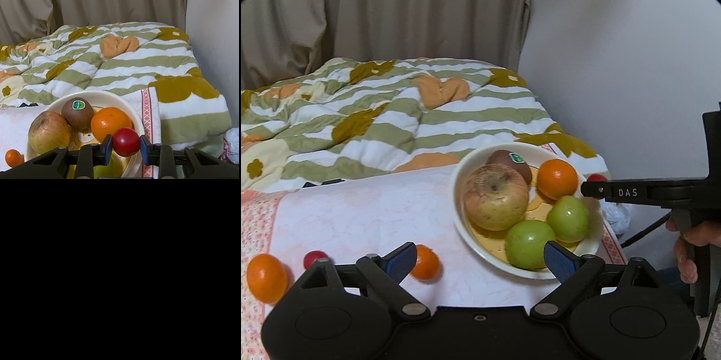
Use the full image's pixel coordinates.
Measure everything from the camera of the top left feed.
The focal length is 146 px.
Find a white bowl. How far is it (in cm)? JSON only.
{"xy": [53, 105], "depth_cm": 25.1}
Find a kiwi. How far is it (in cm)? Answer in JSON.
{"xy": [77, 113], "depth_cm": 22.1}
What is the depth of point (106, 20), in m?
1.157
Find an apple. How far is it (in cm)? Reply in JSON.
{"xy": [48, 132], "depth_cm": 17.6}
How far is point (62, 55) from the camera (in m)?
0.798
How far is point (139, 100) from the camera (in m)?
0.291
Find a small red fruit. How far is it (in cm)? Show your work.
Location: (126, 144)
Endpoints: (126, 127), (126, 157)
Apparent size = 157 - 127 = 30 px
Physical size ≈ 2.8 cm
Distance = focal length · physical size / apparent size = 146 · 2.8 / 30 = 13.6 cm
